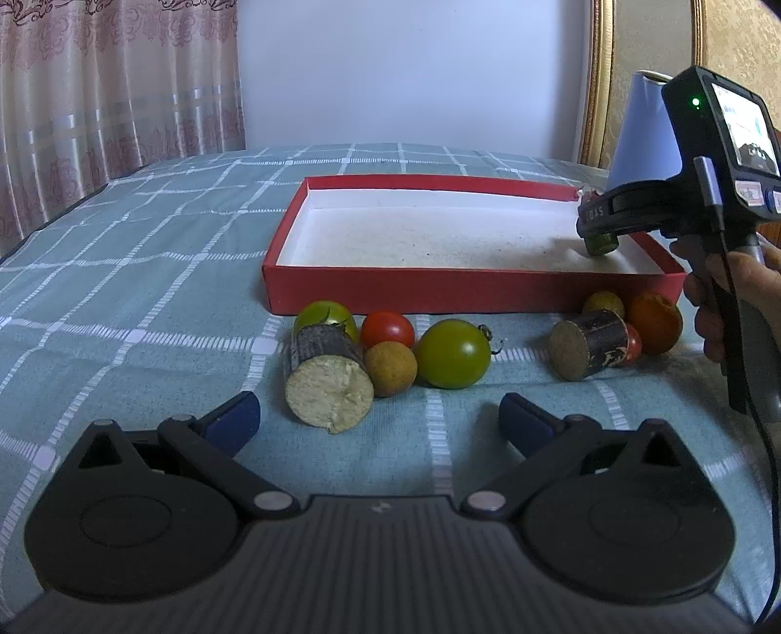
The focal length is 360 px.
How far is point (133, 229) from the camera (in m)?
0.336
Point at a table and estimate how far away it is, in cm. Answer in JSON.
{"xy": [122, 272], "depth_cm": 26.0}
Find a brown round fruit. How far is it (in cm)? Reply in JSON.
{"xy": [390, 367], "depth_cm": 15.6}
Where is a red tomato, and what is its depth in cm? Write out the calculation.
Location: (387, 329)
Endpoints: (360, 329), (414, 329)
Span in the image = 414 - 360 = 54 px
Real span ≈ 2.7 cm
Depth = focal length · real span / span in the image = 360 · 2.7 / 54 = 18.0 cm
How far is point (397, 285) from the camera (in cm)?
20.4
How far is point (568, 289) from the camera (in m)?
0.212
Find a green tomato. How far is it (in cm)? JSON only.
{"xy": [451, 353], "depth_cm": 15.9}
